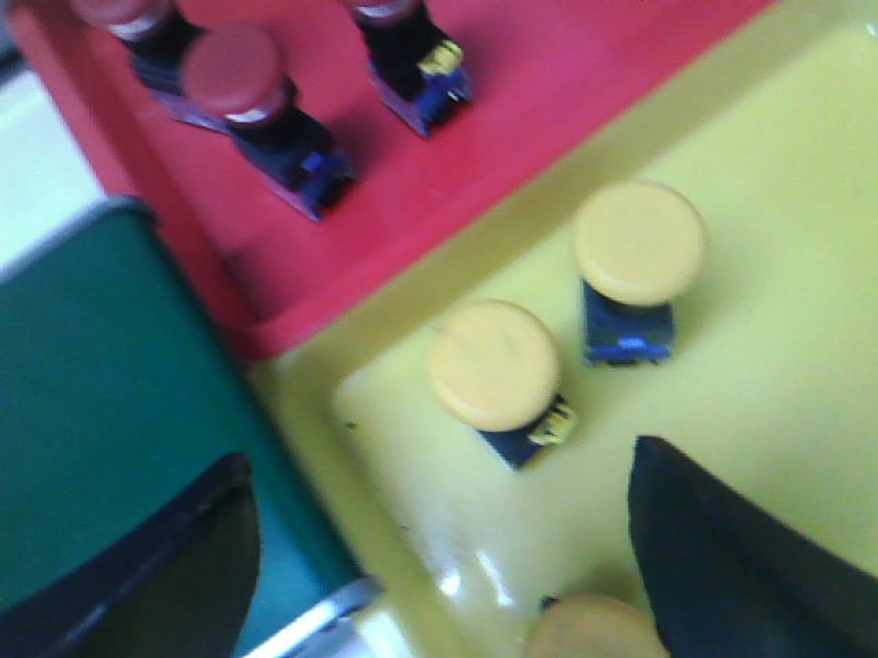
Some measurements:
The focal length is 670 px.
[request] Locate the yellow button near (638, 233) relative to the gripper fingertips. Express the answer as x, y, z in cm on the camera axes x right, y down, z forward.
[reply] (5.6, -5.5, 7.8)
